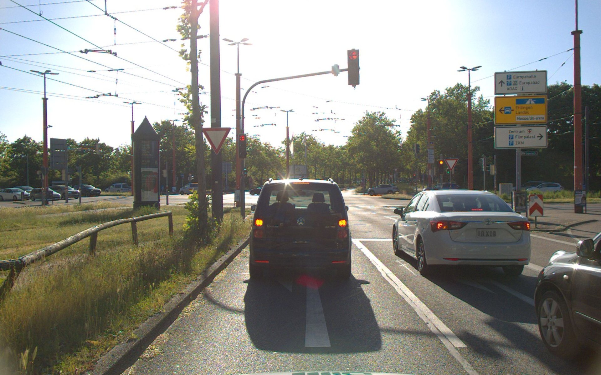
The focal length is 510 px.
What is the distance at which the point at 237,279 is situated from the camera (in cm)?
850

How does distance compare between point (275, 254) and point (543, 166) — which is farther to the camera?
point (543, 166)

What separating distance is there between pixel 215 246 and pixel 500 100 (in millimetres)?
16268

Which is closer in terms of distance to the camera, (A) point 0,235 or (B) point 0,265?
(B) point 0,265

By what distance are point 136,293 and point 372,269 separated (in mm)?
4729

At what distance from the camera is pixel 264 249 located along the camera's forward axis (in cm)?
802

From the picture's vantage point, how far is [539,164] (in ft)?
220

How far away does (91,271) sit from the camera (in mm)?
5985

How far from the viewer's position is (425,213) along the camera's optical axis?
365 inches

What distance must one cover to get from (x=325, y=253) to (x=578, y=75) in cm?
2758

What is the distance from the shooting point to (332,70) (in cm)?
1721

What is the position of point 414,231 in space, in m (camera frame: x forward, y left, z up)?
(9.76, -2.10, -0.87)

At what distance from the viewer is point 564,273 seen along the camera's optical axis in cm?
467

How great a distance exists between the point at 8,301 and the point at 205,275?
388cm

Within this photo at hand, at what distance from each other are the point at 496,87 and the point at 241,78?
22.7 metres

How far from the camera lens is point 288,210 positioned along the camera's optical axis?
970cm

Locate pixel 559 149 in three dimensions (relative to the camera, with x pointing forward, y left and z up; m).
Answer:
(65.10, -32.71, 4.28)

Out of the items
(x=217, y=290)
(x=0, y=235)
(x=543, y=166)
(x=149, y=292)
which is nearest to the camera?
(x=149, y=292)

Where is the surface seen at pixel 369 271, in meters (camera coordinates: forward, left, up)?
(9.18, -1.17, -1.51)

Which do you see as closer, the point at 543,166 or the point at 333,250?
the point at 333,250

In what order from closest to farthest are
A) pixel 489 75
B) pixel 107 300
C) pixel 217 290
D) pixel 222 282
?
pixel 107 300 < pixel 217 290 < pixel 222 282 < pixel 489 75

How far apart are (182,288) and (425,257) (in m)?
4.28

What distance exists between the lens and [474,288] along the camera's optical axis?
772 cm
